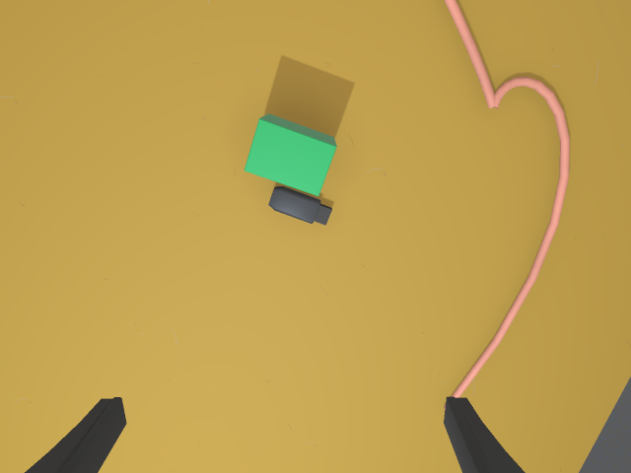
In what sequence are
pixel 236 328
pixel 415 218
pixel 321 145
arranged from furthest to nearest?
pixel 236 328, pixel 415 218, pixel 321 145

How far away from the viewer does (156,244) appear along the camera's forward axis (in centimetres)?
35.1

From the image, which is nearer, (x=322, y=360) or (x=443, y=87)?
(x=443, y=87)

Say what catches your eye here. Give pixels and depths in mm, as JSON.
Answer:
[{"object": "plug", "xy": [299, 205], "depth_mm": 329}, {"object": "block", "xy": [291, 154], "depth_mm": 271}]

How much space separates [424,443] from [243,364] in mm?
203

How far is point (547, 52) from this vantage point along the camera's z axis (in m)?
0.300

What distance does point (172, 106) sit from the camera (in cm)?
31.4

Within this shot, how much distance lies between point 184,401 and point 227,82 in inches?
11.79

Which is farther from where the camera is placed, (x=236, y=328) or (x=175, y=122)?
(x=236, y=328)

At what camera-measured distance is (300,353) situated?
0.387 metres

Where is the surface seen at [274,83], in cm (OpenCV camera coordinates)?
(-3.0, -11.3, 30.8)

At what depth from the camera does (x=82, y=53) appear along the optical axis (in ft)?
0.989

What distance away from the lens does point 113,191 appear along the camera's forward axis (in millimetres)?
336

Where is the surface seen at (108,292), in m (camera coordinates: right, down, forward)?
(-0.182, 0.049, 0.367)

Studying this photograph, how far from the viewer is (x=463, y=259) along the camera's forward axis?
35.4cm

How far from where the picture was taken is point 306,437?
1.380 ft

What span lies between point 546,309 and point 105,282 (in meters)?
0.391

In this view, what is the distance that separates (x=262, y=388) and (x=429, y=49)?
32.7 centimetres
